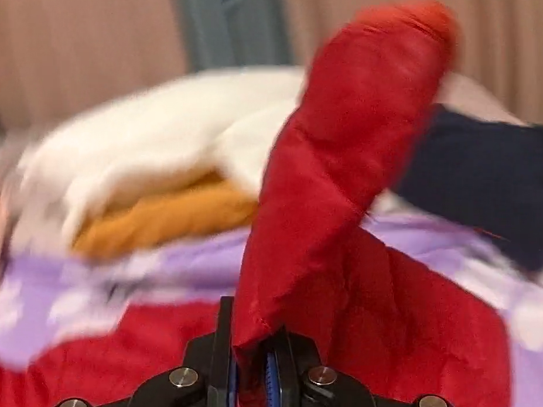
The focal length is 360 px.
(1) Scanning sideways across the image, starting from which edge, right or left, would the dark garment at pixel <497, 178> turn up sooner?
Solution: right
(2) Where would you grab the dark garment at pixel <497, 178>, its right or left side, to pull it out toward the nearest side edge of the image?
Solution: right
